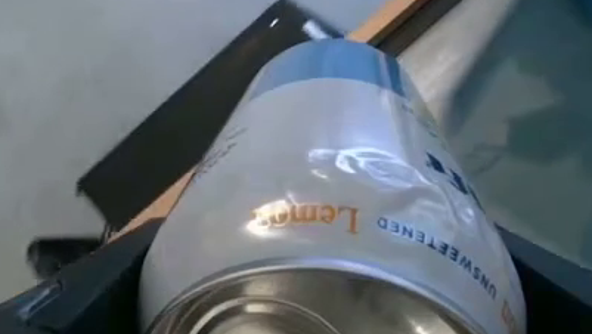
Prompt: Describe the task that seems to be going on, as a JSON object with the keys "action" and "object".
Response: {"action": "grasping or holding", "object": "drink can"}

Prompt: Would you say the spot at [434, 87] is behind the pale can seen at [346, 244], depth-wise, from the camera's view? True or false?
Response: True.

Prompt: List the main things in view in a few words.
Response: Drink can, dark gripper jaws, black flat object, brown strip, grey surface

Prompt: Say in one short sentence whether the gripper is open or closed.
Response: The gripper appears to be partly open, with its dark jaws on either side of a can.

